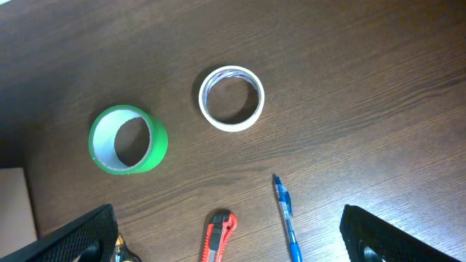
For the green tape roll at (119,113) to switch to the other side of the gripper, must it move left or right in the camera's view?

right

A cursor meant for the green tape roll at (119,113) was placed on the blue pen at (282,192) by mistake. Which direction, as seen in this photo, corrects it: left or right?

left

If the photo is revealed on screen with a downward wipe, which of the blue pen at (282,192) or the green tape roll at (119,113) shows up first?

the green tape roll

